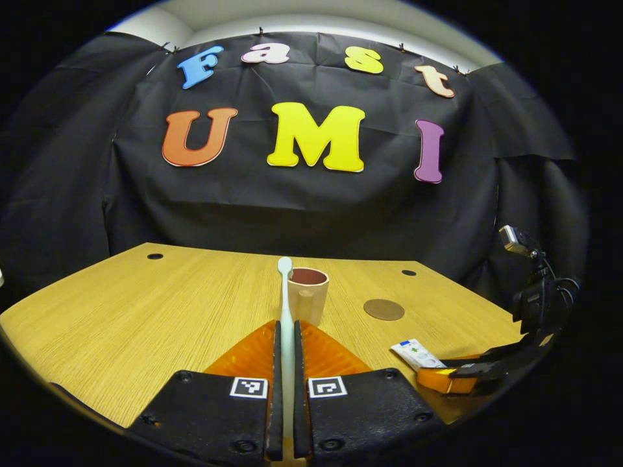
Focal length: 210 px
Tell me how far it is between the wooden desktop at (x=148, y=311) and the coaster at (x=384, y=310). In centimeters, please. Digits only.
46
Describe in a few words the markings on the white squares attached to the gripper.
Black-and-white square marker patterns
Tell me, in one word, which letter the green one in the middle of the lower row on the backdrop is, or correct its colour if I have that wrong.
Yellow
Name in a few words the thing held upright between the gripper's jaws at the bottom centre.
A pale toothbrush
